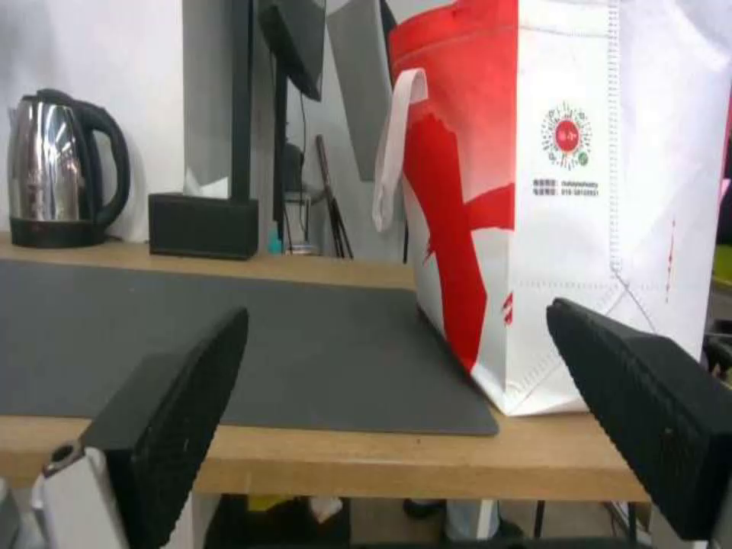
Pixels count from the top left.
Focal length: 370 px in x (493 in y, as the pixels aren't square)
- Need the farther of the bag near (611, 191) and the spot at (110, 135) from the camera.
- the spot at (110, 135)
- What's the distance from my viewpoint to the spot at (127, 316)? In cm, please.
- 45.3 cm
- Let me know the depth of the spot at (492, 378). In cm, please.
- 33.6 cm
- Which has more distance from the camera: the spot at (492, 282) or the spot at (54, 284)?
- the spot at (54, 284)
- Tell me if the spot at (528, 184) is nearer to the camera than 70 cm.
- yep
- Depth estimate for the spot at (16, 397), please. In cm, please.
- 28.6 cm
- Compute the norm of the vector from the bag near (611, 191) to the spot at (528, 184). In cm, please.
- 7.2 cm
